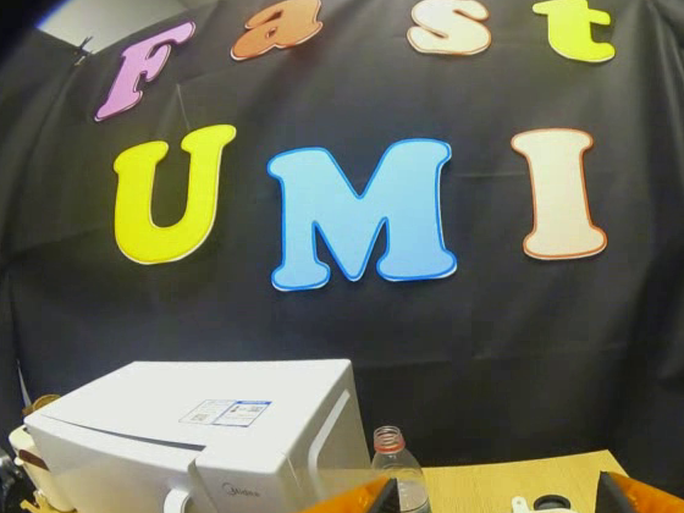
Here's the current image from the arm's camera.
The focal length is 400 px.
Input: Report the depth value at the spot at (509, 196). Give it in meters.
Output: Approx. 0.677 m
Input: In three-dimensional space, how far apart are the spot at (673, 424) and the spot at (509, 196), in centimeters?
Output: Approx. 61.4 cm
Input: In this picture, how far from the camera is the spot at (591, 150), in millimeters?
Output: Approx. 647 mm
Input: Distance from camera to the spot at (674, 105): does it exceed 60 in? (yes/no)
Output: No
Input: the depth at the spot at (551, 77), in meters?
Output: Approx. 0.693 m
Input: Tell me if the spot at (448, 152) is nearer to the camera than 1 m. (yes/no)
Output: Yes
